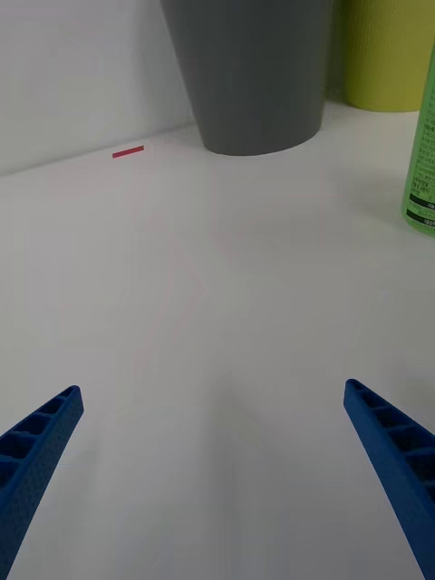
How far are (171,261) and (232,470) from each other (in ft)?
0.568

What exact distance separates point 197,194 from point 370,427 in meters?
0.304

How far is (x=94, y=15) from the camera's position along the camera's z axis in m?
0.437

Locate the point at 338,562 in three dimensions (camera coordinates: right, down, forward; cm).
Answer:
(4.5, 10.1, 13.1)

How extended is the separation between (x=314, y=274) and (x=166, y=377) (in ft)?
0.405

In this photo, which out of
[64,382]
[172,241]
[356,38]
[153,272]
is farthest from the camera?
[356,38]

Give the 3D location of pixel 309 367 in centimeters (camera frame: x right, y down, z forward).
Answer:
(5.1, 4.1, 19.5)

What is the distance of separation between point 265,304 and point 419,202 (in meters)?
0.133

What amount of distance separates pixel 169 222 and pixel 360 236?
171 millimetres

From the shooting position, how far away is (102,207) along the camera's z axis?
0.391 metres

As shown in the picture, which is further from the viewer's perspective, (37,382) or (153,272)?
(153,272)

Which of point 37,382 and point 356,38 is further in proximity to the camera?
point 356,38

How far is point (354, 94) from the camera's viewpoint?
18.29 inches

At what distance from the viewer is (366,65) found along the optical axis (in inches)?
16.75

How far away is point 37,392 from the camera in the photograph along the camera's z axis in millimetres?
216

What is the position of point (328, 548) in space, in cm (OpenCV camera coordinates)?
(4.3, 9.8, 13.5)

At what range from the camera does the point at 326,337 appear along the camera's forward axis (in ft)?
0.681

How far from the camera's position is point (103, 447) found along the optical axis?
18.2 cm

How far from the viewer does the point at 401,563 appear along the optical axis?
128 millimetres

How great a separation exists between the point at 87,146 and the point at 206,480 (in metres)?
0.513

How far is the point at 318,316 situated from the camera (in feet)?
0.723

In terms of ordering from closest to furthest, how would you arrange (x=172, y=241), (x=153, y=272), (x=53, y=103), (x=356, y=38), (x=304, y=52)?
(x=153, y=272) < (x=172, y=241) < (x=304, y=52) < (x=356, y=38) < (x=53, y=103)

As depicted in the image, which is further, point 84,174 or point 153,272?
point 84,174
